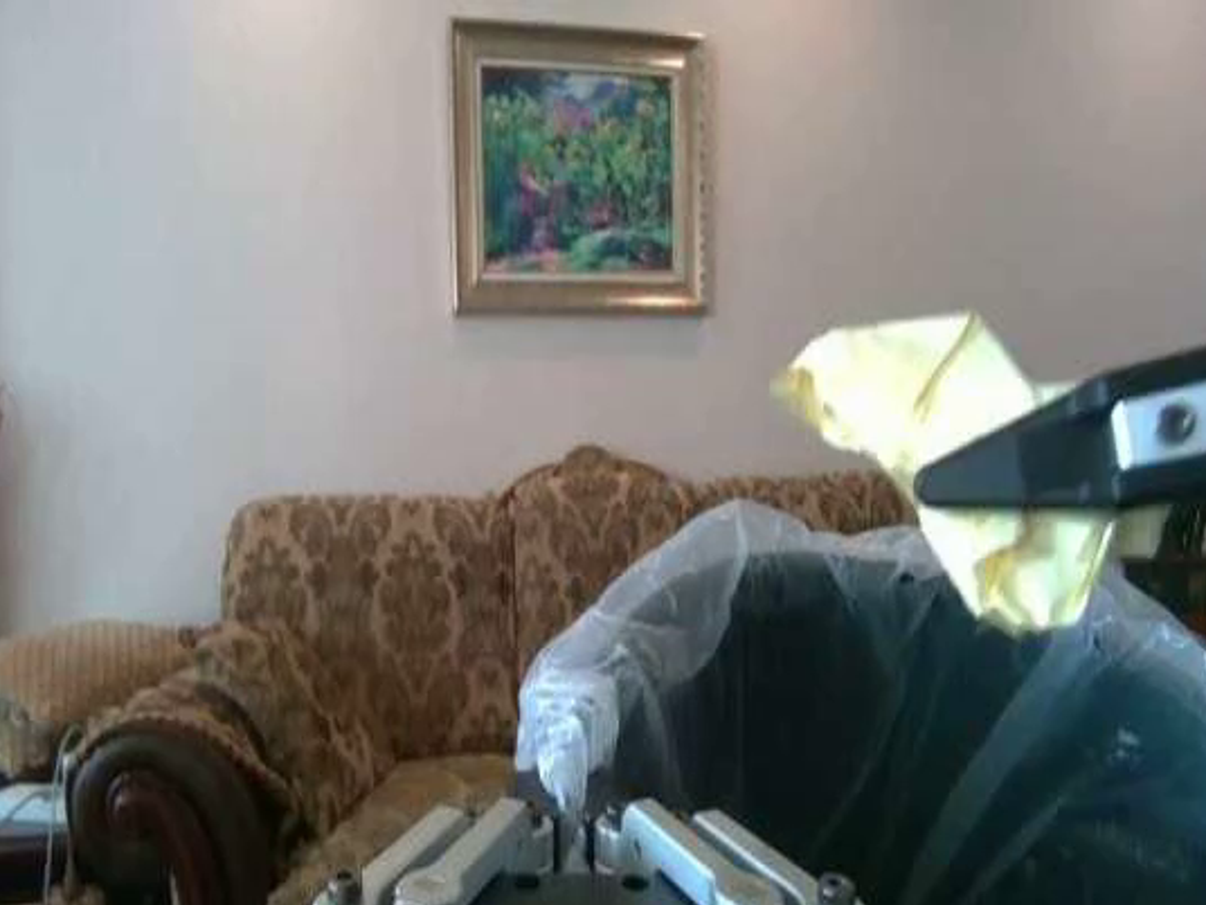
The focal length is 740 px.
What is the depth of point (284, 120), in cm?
214.5
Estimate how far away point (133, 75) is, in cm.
208.1
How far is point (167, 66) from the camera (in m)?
2.095
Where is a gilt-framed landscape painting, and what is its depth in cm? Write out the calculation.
Position in the image: (583, 165)
Edge pixels: (453, 166), (707, 166)
Span in pixels = 707 − 453 = 254 px
True span ≈ 80.5 cm
Distance from the camera = focal length × true span ÷ span in pixels = 740 × 80.5 ÷ 254 = 234.5 cm
